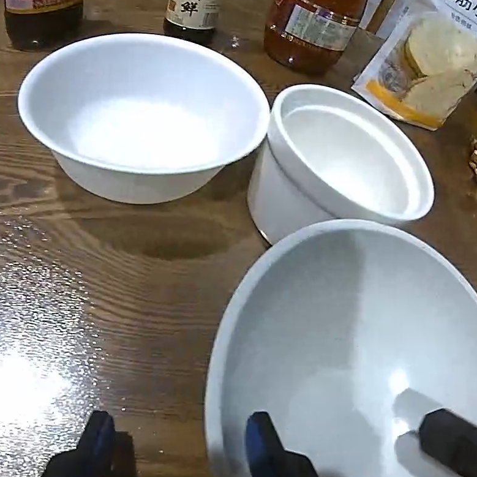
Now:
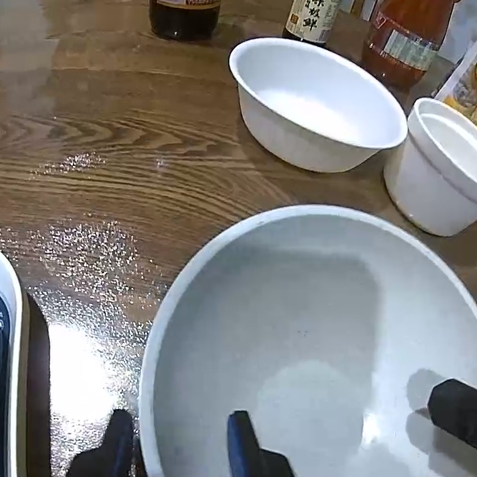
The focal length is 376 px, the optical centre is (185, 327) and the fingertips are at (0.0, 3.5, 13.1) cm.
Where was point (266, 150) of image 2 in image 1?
[79, 186]
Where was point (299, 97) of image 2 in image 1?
[127, 110]
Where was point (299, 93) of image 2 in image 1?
[129, 103]
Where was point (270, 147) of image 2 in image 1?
[81, 183]
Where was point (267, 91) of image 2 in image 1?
[82, 109]
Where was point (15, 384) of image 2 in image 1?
out of view
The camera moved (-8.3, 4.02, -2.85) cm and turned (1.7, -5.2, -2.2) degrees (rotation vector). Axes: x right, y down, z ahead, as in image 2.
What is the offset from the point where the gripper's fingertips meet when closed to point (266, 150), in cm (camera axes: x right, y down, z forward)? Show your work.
In image 1: (79, 186)
Lens distortion: too large to triangulate
Depth ≈ 21.8 cm
Right of the camera ≈ 5.2 cm
Down from the camera ≈ -11.3 cm
Offset = (right, down, depth) - fingertips = (5.2, -11.3, 21.8) - (0.0, 3.5, 13.1) = (5.2, -14.8, 8.7) cm
Between the fingers? no
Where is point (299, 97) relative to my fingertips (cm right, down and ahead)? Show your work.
In image 1: (127, 110)
Lens distortion: too large to triangulate
Depth ≈ 22.9 cm
Right of the camera ≈ 8.4 cm
Down from the camera ≈ -16.8 cm
Offset = (right, down, depth) - fingertips = (8.4, -16.8, 22.9) - (0.0, 3.5, 13.1) = (8.4, -20.3, 9.8) cm
Between the fingers? no
